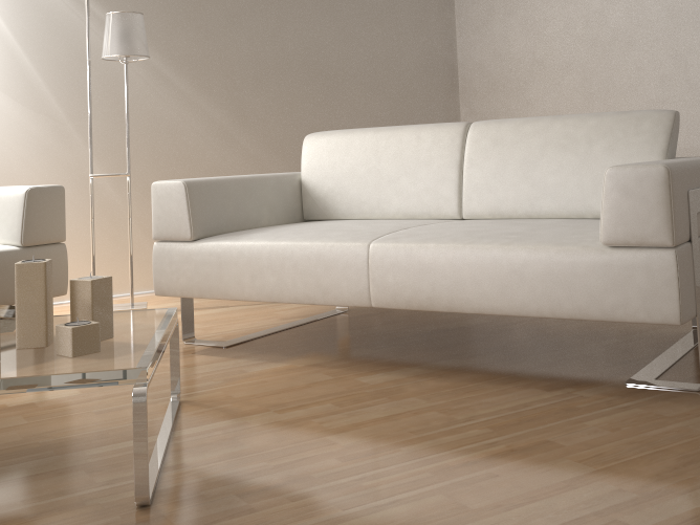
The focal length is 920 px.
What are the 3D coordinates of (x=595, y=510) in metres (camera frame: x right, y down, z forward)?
(0.43, 0.42, 1.68)

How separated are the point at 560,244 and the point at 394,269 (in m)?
0.50

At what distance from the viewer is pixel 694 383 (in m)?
2.47

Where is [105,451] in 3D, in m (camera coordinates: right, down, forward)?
(-0.54, 0.41, 2.18)

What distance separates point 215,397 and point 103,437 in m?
0.38

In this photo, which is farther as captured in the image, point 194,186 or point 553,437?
point 194,186

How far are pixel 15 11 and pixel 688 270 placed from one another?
334 cm

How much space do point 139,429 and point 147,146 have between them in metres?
3.06

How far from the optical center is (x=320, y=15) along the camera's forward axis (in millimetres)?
5097

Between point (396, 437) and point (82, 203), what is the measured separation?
2.82 metres

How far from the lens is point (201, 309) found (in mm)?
4114

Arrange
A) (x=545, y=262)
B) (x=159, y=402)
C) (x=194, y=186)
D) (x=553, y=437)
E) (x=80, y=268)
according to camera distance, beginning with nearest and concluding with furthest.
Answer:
(x=553, y=437), (x=545, y=262), (x=159, y=402), (x=194, y=186), (x=80, y=268)

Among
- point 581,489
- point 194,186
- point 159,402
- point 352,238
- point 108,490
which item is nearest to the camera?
point 581,489

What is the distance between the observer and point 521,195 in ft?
10.1

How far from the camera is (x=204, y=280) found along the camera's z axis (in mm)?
3078

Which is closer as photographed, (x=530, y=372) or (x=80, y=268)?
(x=530, y=372)

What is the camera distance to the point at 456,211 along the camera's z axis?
3214 mm

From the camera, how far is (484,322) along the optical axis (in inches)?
137

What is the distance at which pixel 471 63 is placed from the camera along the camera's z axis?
217 inches

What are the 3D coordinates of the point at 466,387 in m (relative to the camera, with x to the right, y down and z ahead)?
(0.31, 0.33, 2.56)

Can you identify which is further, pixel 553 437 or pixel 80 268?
pixel 80 268

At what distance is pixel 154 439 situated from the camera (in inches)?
88.3

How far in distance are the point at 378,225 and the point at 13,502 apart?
1.47 m
